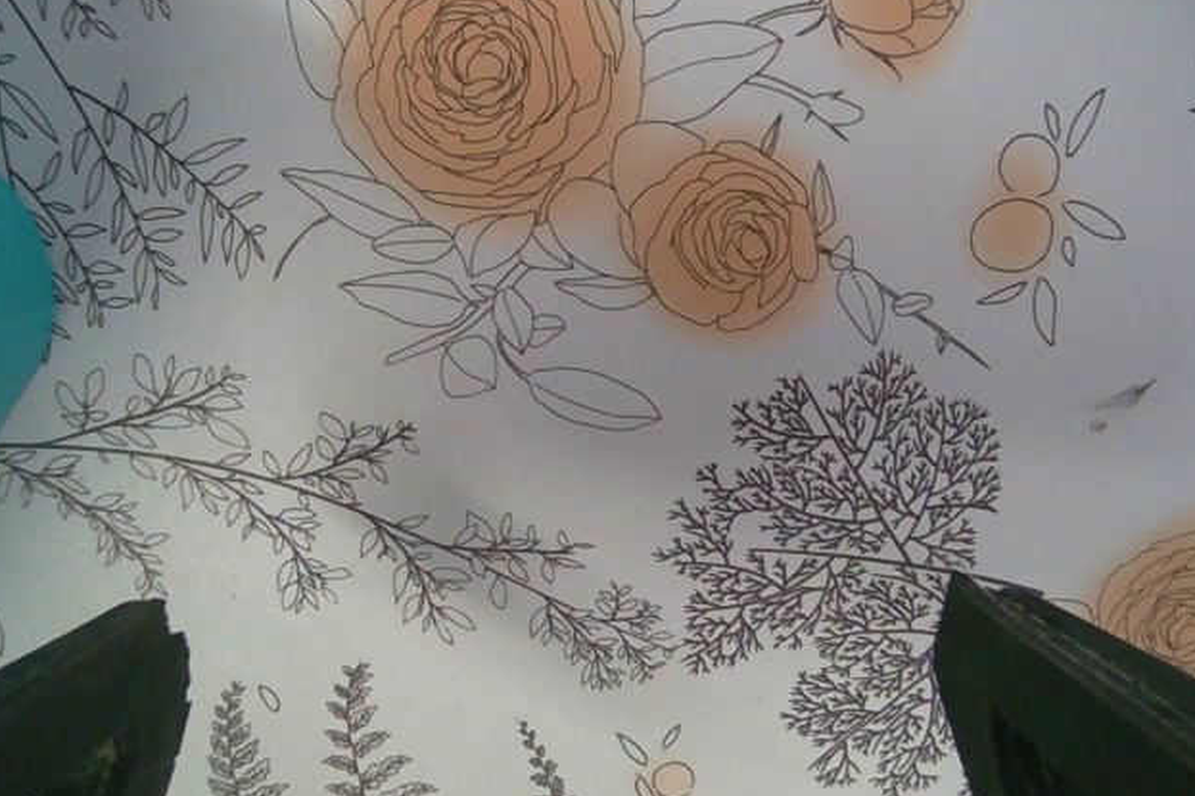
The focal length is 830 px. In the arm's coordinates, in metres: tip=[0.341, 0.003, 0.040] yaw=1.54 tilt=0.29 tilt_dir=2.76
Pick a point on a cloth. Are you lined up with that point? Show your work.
Cloth: at (704, 516)
Spot straight below the gripper: (559, 534)
Gap right in the image ≈ 0.022 m
Gap up in the image ≈ 0.002 m
Image right, in the arm's axes = (cos(yaw), sin(yaw)) = (cos(1.54), sin(1.54)) = (0.031, 1.000)
Image up, in the arm's axes = (-sin(yaw), cos(yaw)) = (-1.000, 0.031)
Move = gap right × image right + gap up × image up = 0.022 × (0.031, 1.000) + 0.002 × (-1.000, 0.031) = (-0.001, 0.022) m
New position = tip + move = (0.341, 0.003) + (-0.001, 0.022) = (0.340, 0.025) m
Distance to move = √((-0.001)² + 0.022²) = 0.022 m
Lined up (within 0.02 m)? 0.022 ≥ 0.02, so no
